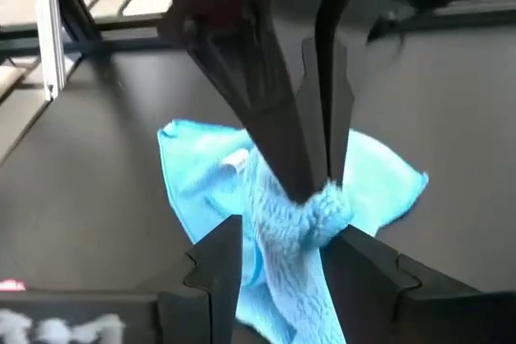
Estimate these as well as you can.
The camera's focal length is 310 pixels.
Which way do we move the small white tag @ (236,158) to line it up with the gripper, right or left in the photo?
right
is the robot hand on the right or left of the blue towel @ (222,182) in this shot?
right
